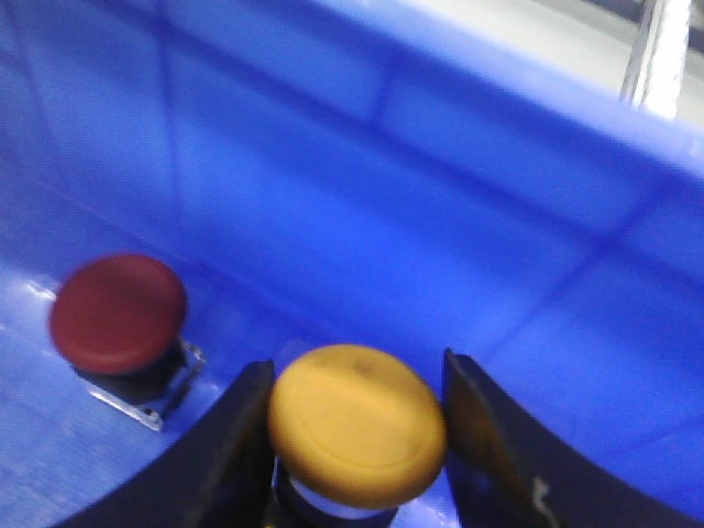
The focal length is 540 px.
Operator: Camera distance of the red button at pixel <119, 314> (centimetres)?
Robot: 15.7
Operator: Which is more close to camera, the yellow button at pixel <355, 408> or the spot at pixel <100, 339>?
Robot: yellow button at pixel <355, 408>
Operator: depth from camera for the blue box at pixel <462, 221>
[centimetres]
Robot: 11.9
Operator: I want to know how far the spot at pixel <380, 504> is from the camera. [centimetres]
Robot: 9.3
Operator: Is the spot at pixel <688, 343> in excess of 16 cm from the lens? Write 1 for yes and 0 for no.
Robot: 0
